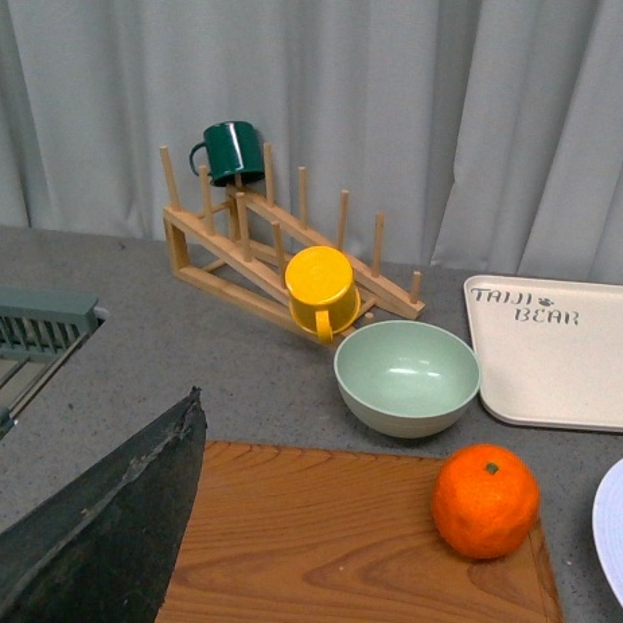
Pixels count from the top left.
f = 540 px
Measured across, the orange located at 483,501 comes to 7.5 cm.
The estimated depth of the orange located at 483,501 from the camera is 35.9 cm.
